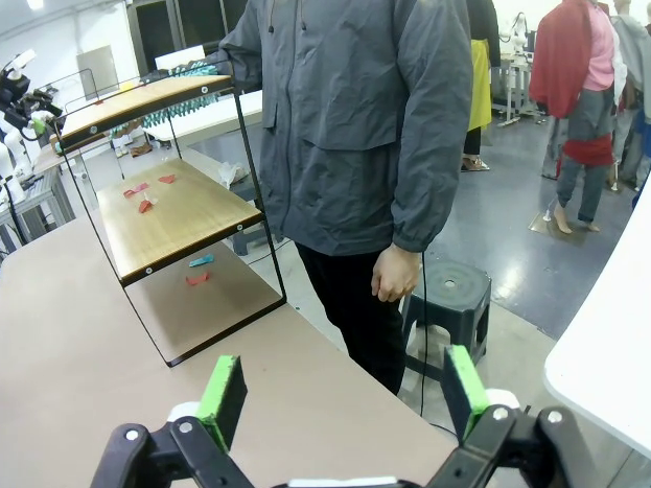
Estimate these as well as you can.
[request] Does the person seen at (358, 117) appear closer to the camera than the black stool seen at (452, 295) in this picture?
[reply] Yep
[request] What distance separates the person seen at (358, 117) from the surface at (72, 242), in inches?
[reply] 32.6 in
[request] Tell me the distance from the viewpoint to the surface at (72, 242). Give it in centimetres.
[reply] 87.4 cm
